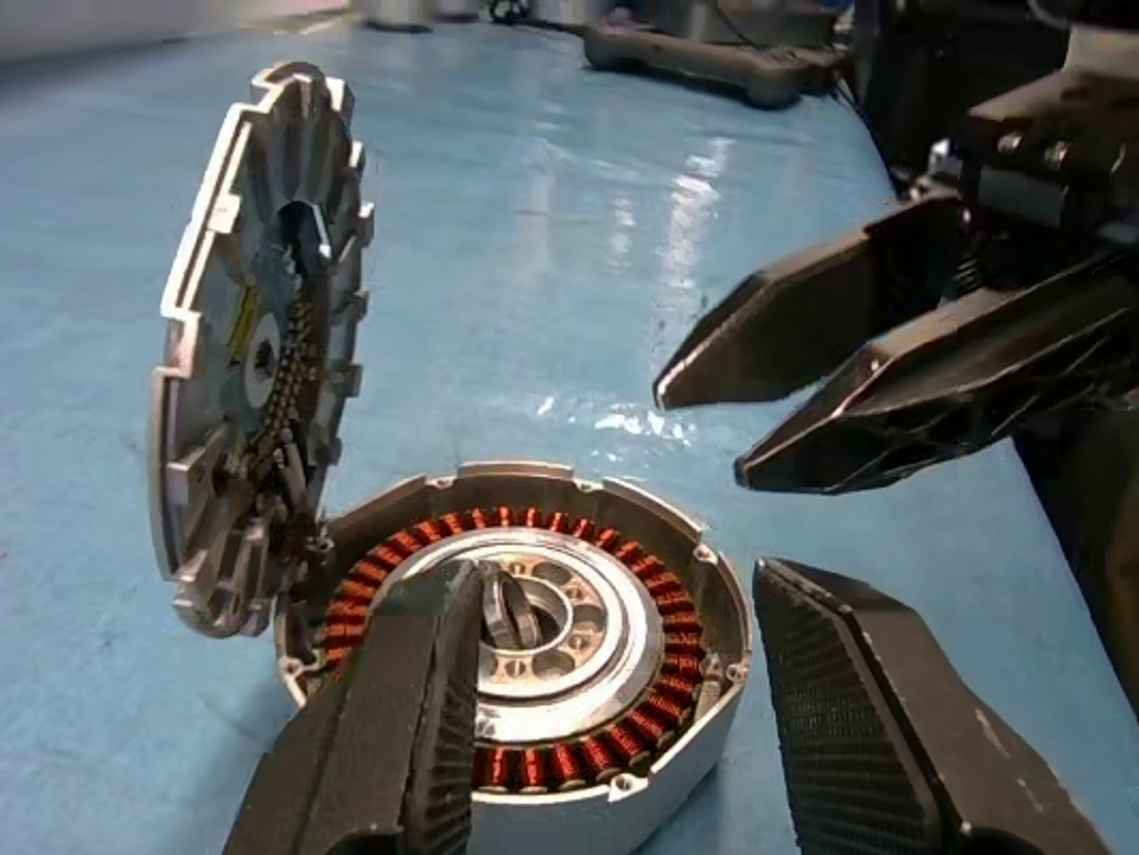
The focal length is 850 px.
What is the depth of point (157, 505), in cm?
10.3
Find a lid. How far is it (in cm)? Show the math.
Location: (263, 300)
Endpoints: (219, 636), (299, 65)
Size in the image = sqrt((299 - 219)**2 + (636 - 65)**2) = 577 px
Actual size ~ 8.5 cm
Distance from the camera = focal length * actual size / size in the image = 850 * 8.5 / 577 = 12.5 cm
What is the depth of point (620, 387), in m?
0.308
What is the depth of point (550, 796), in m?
0.133
